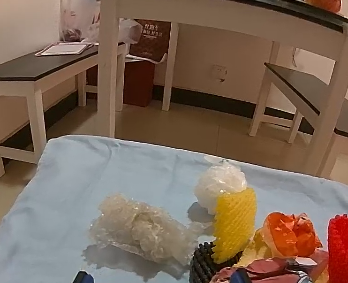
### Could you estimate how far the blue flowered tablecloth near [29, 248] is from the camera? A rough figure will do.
23 cm.

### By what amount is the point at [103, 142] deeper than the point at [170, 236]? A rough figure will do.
15 cm.

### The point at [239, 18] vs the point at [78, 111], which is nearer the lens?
The point at [239, 18].

